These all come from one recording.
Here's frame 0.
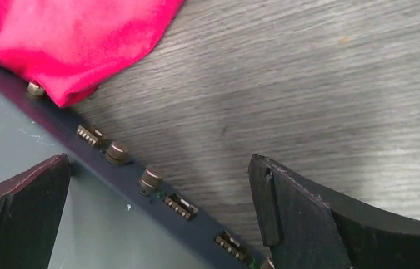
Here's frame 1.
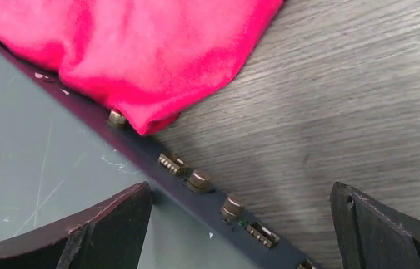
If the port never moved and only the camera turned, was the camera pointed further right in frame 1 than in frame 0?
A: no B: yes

A

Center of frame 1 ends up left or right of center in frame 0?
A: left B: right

A

